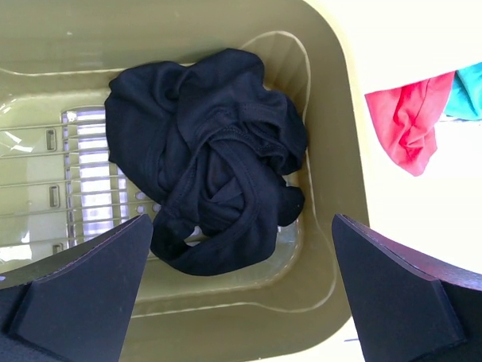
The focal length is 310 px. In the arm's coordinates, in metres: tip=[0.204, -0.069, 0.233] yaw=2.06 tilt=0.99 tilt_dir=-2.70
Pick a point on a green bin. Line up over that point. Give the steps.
Green bin: at (338, 108)
Going straight down, the gripper lands at: (233, 218)
Error right in the picture ≈ 0.080 m
Error up in the picture ≈ 0.087 m
Picture right, in the arm's axes = (cos(yaw), sin(yaw)) = (cos(2.06), sin(2.06)) = (-0.470, 0.883)
Picture up, in the arm's axes = (-sin(yaw), cos(yaw)) = (-0.883, -0.470)
Move = error right * picture right + error up * picture up = 0.080 * (-0.470, 0.883) + 0.087 * (-0.883, -0.470) = (-0.114, 0.030) m
Target = tip + move = (0.204, -0.069) + (-0.114, 0.030) = (0.090, -0.039) m
Distance to move = sqrt((-0.114)^2 + 0.030^2) = 0.118 m
Lined up before the move (within 0.02 m)? 0.118 >= 0.02, so no
